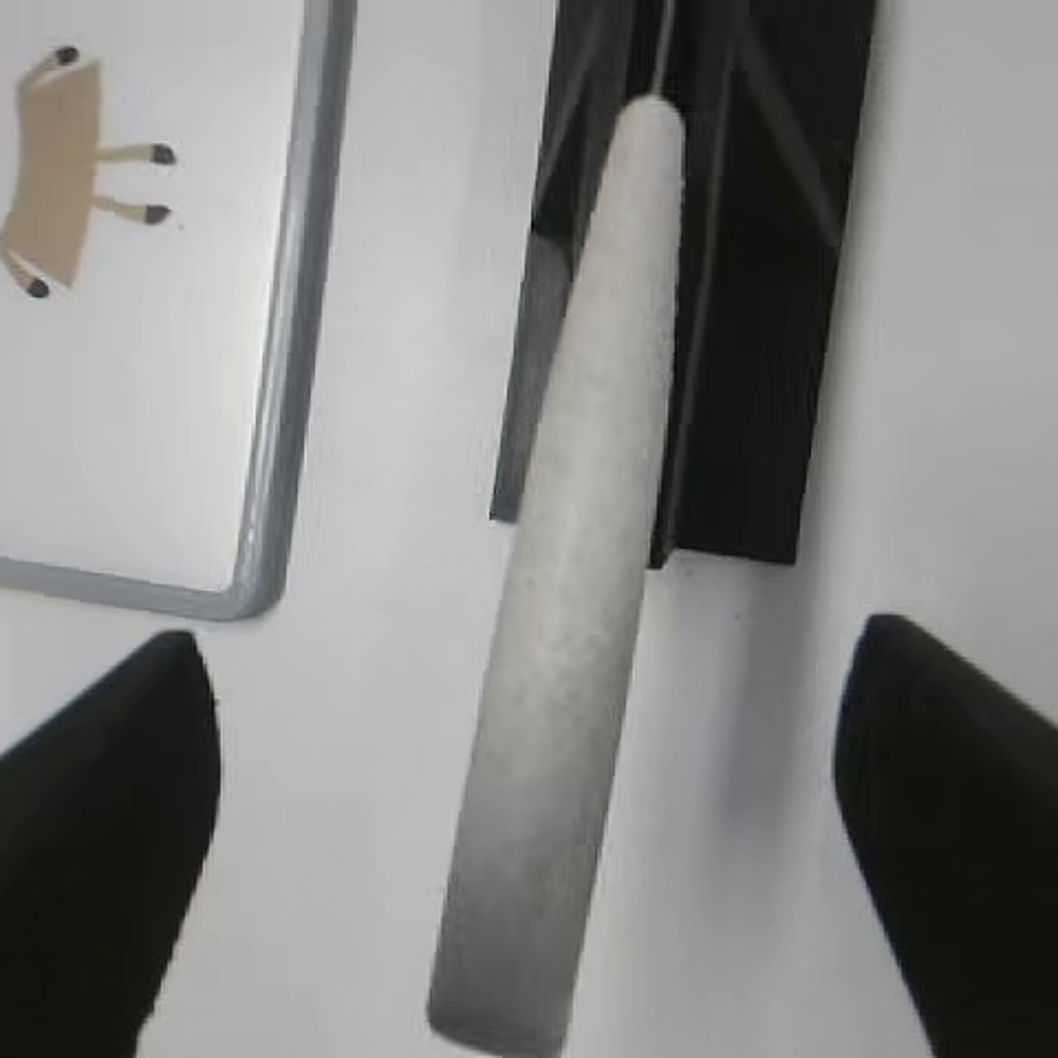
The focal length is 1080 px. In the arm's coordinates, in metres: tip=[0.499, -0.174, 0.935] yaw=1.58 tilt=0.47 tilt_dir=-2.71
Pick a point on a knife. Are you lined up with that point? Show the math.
Knife: pixel (571, 596)
Where the gripper would land: (549, 695)
Error right in the picture ≈ 0.003 m
Error up in the picture ≈ 0.012 m
Picture right, in the arm's axes = (cos(yaw), sin(yaw)) = (cos(1.58), sin(1.58)) = (-0.009, 1.000)
Picture up, in the arm's axes = (-sin(yaw), cos(yaw)) = (-1.000, -0.009)
Move = error right × picture right + error up × picture up = 0.003 × (-0.009, 1.000) + 0.012 × (-1.000, -0.009) = (-0.012, 0.003) m
Goal = tip + move = (0.499, -0.174) + (-0.012, 0.003) = (0.487, -0.171) m
Distance to move = √((-0.012)² + 0.003²) = 0.012 m
Lined up (within 0.02 m)? 0.012 < 0.02, so yes
